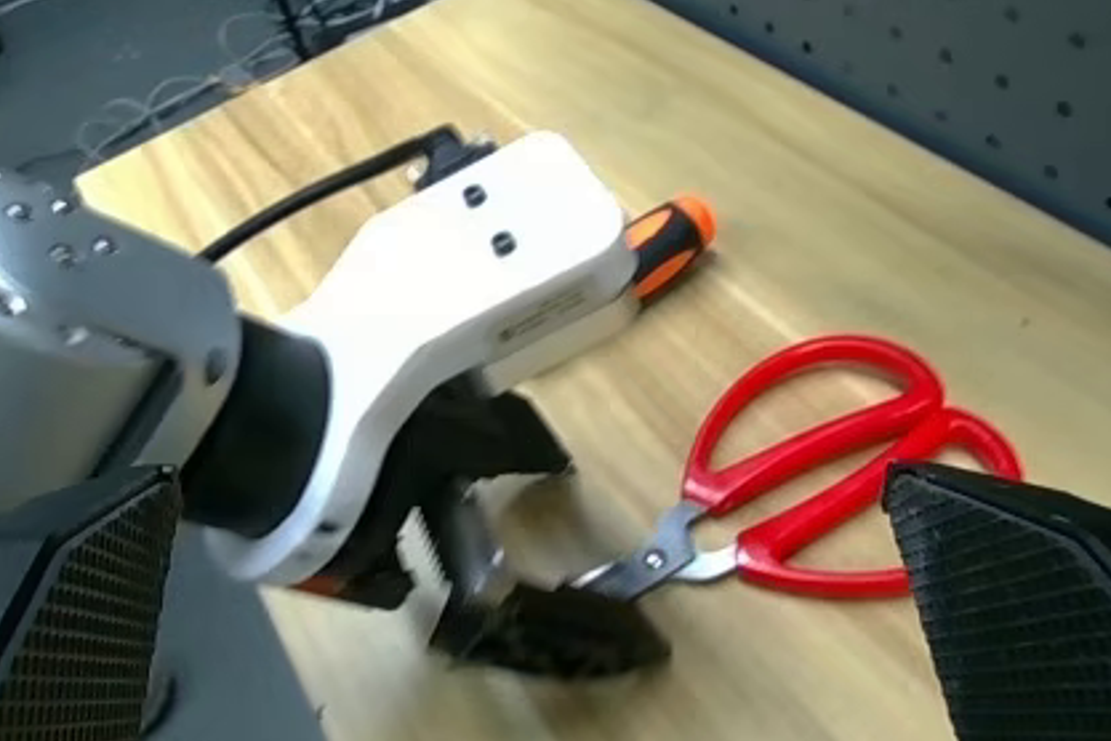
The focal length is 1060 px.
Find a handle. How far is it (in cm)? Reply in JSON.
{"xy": [720, 491], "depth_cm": 30.8}
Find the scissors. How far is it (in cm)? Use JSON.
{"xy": [915, 419], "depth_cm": 30.7}
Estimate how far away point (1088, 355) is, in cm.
31.0
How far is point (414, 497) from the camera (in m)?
0.239
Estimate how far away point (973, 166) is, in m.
0.370
